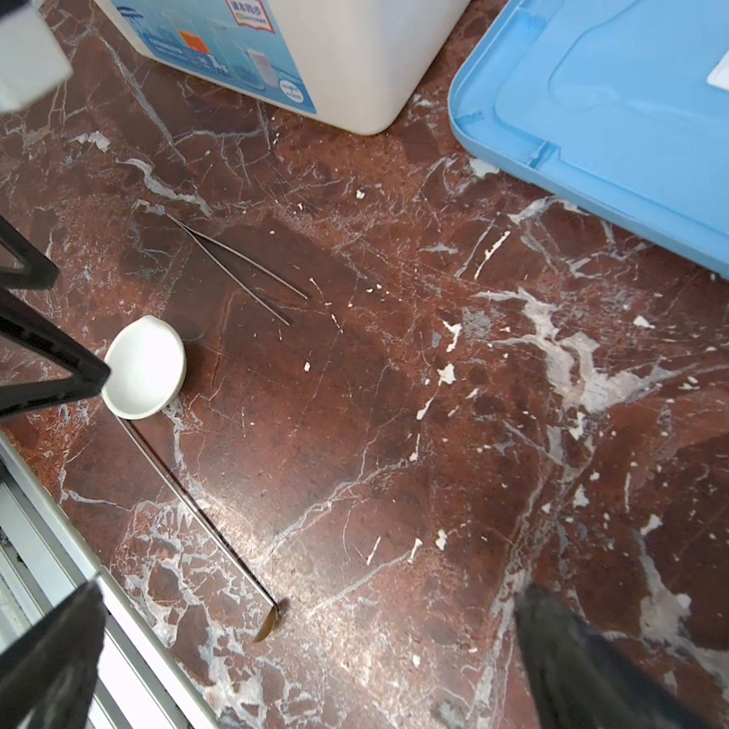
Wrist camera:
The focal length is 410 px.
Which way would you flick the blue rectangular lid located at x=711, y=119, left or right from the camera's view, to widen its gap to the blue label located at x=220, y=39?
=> right
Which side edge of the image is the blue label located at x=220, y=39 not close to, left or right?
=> right
